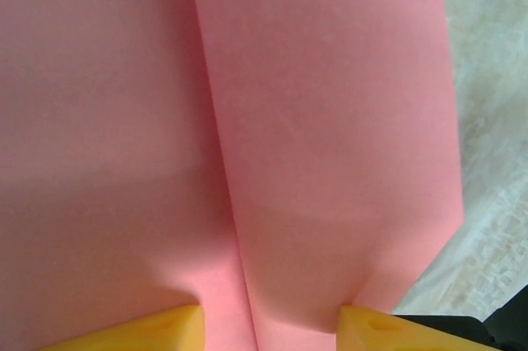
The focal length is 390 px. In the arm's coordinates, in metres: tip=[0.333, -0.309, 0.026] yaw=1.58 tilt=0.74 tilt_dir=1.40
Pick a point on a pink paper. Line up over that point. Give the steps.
Pink paper: pixel (324, 33)
Spot straight below the gripper: (262, 315)
Gap right in the picture ~ 0.015 m
Gap up in the picture ~ 0.064 m
Picture right, in the arm's axes = (cos(yaw), sin(yaw)) = (cos(1.58), sin(1.58)) = (-0.009, 1.000)
Picture up, in the arm's axes = (-sin(yaw), cos(yaw)) = (-1.000, -0.009)
Move = gap right * picture right + gap up * picture up = 0.015 * (-0.009, 1.000) + 0.064 * (-1.000, -0.009) = (-0.064, 0.014) m
Goal = tip + move = (0.333, -0.309) + (-0.064, 0.014) = (0.269, -0.295) m
Length of the move = sqrt((-0.064)**2 + 0.014**2) = 0.066 m
Lined up before the move (within 0.02 m)? 0.066 >= 0.02, so no
